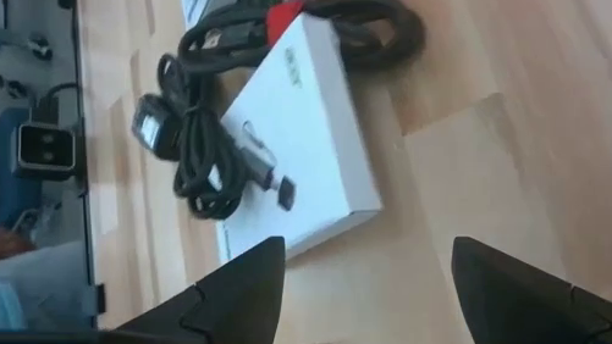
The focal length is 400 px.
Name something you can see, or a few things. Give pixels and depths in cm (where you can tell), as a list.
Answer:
- black cable (203,144)
- white box (308,133): 15.2 cm

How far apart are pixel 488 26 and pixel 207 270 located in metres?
0.208

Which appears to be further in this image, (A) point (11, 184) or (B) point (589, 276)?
(A) point (11, 184)

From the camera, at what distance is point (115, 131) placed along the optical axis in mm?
362

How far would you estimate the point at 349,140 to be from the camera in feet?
0.470

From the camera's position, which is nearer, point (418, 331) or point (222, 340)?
point (222, 340)

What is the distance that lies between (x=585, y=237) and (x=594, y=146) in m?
0.030

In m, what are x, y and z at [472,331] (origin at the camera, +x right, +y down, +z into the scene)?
(0.040, 0.038, 0.092)

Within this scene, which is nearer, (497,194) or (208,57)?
(497,194)

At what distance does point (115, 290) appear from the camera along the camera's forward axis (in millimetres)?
335

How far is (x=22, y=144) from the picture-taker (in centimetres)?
36.5

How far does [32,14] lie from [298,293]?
162.32 inches

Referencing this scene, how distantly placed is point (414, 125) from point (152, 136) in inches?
6.34

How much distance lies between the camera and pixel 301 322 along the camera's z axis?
202mm

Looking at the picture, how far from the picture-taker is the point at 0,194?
1.818 metres

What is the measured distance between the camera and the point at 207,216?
0.597 ft

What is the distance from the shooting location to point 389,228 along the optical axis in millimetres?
174

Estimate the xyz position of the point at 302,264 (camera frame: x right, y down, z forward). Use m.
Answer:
(-0.001, 0.048, 0.205)
